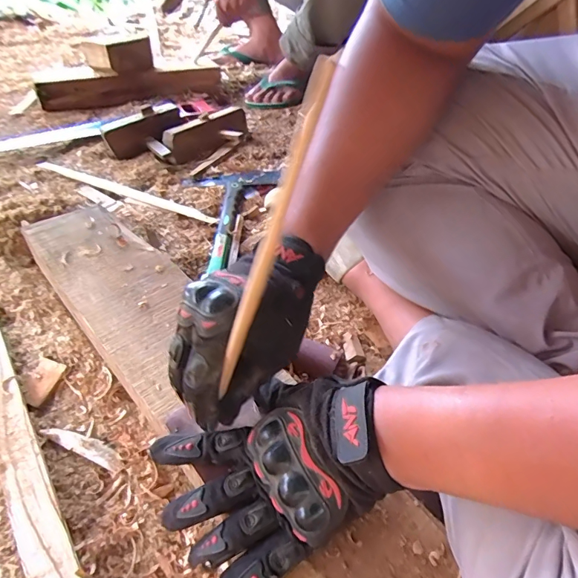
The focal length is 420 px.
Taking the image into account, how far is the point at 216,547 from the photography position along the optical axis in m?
0.294

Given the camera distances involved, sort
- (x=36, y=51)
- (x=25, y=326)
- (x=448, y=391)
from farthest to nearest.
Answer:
1. (x=36, y=51)
2. (x=25, y=326)
3. (x=448, y=391)

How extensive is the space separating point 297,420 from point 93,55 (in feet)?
3.134

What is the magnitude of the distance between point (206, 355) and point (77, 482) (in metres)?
0.226

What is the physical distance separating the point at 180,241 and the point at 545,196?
44.4 centimetres

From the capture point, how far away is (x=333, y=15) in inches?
31.13

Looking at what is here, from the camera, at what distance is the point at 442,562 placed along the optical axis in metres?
0.300

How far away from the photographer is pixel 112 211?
64.6 cm

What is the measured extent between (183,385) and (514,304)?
11.29 inches

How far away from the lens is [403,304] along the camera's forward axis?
0.473m

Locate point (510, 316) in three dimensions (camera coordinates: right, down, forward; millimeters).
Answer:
(192, 24, 365)

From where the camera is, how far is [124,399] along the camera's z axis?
0.452 metres

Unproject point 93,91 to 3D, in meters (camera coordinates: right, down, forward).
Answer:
(-0.434, -0.439, 0.935)

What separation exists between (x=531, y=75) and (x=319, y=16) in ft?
1.768

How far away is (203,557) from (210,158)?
0.635m

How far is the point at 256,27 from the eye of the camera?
3.982 ft

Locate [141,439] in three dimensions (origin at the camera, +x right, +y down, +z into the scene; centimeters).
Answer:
(-15.2, 15.5, 43.2)

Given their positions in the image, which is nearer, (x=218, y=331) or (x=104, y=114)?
(x=218, y=331)

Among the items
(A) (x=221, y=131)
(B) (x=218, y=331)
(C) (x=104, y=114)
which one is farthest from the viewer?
(C) (x=104, y=114)

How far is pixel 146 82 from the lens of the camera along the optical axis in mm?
954

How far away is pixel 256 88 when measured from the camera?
0.991m

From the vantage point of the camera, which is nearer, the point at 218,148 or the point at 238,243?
the point at 238,243

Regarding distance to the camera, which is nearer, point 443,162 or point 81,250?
point 443,162
